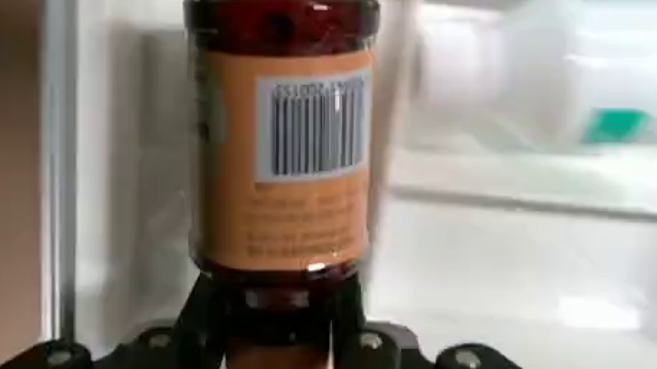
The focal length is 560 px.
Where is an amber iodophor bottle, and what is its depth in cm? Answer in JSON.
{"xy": [282, 63], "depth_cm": 11.0}
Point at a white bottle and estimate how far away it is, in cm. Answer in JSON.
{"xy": [575, 71], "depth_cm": 14.3}
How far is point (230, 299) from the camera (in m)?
0.126
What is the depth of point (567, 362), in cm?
18.9
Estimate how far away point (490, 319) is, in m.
0.208
